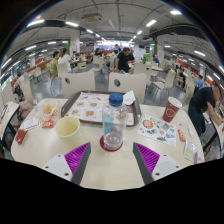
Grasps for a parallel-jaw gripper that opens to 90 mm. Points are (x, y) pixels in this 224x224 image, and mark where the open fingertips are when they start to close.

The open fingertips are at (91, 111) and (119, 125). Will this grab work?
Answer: No

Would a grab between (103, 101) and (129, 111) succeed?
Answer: Yes

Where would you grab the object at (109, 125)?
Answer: [[100, 109], [129, 104]]

